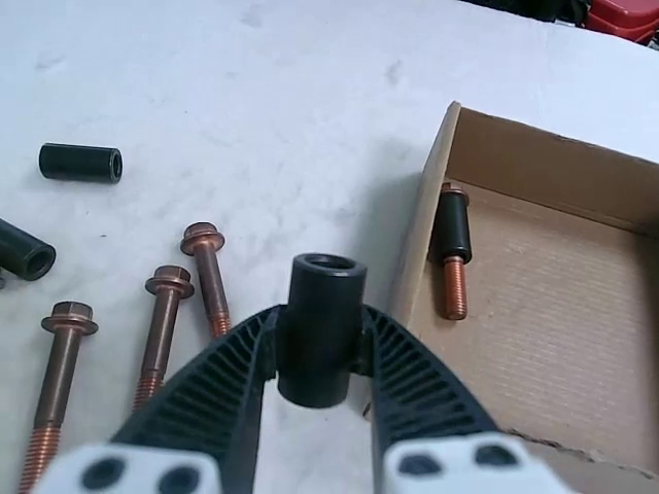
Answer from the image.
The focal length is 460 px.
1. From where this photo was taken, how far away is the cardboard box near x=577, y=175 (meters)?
0.245 meters
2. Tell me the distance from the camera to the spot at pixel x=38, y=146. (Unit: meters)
0.255 meters
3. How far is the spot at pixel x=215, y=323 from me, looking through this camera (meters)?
0.203 meters
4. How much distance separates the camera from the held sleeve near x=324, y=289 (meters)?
0.117 meters
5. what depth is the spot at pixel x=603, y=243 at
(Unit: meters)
0.267 meters
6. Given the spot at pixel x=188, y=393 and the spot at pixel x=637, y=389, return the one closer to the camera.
the spot at pixel x=188, y=393
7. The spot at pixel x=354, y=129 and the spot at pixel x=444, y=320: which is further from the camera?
the spot at pixel x=354, y=129
